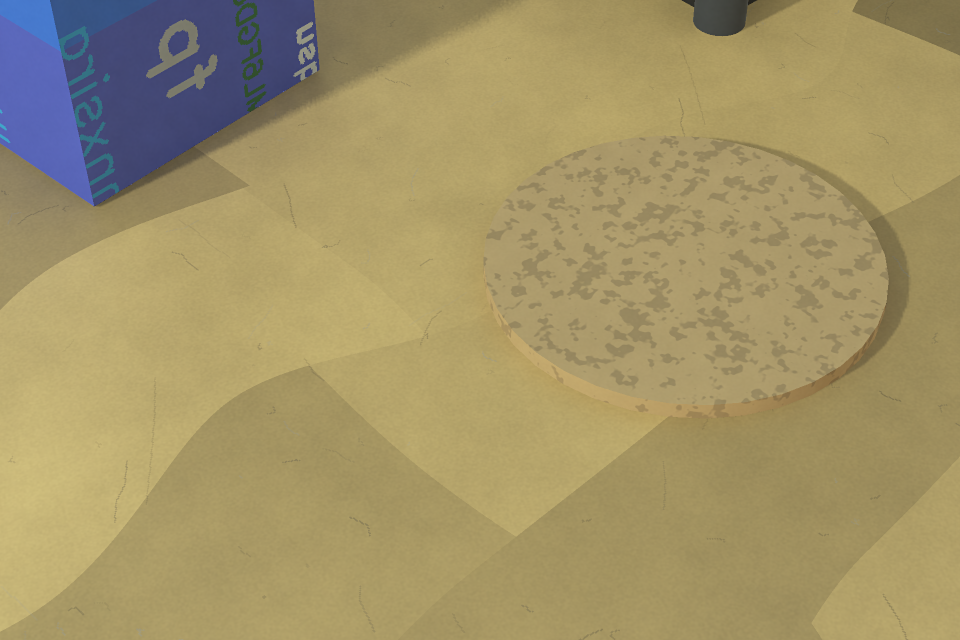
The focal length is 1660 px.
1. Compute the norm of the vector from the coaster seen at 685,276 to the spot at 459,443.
Approximately 2.7 inches
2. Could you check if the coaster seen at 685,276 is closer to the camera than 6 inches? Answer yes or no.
No
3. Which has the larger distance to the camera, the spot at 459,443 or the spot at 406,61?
The spot at 406,61
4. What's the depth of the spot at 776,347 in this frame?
Approximately 13.7 inches
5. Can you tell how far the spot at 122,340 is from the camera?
Approximately 14.1 inches
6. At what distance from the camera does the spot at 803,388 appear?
Approximately 13.4 inches
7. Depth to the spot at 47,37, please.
Approximately 14.1 inches
